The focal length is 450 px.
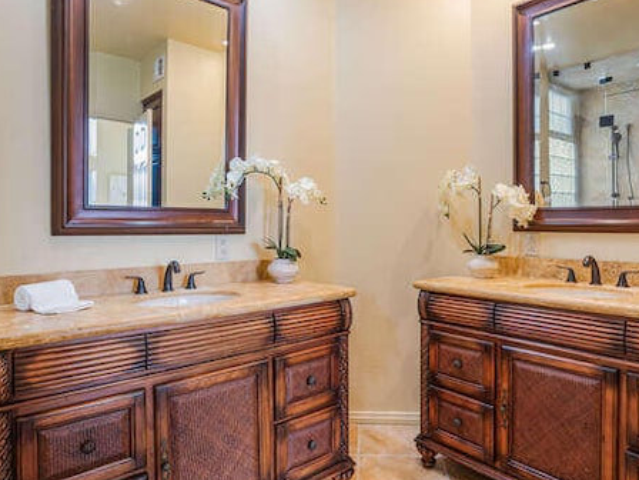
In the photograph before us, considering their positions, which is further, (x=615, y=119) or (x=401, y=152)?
(x=401, y=152)

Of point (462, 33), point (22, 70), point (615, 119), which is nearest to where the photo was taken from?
point (22, 70)

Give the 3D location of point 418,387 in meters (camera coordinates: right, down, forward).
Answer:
(0.61, 0.89, 2.75)

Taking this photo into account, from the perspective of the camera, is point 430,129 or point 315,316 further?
point 430,129

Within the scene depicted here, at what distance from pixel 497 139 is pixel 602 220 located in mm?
725

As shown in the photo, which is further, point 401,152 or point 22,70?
point 401,152

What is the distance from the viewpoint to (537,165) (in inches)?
92.0

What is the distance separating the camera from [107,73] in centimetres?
188

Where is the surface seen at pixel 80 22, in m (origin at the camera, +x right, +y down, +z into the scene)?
(-0.95, -0.87, 1.79)

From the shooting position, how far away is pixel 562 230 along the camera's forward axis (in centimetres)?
223

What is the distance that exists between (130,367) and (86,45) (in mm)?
1287

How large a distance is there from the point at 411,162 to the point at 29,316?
2.04 m

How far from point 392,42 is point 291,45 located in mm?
634

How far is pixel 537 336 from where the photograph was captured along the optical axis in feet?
5.93

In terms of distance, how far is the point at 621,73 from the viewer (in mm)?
2005

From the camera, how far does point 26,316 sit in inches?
58.2

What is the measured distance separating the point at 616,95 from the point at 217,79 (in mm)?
1910

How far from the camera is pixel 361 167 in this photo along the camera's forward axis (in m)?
2.74

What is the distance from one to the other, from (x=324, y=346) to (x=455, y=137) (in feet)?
4.90

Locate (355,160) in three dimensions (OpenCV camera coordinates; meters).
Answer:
(0.23, -0.49, 2.75)

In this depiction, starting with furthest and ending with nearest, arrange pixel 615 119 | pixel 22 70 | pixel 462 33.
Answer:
pixel 462 33 → pixel 615 119 → pixel 22 70

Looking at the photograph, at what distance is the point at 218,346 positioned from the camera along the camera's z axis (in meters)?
1.65

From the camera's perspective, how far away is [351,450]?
2.51 m
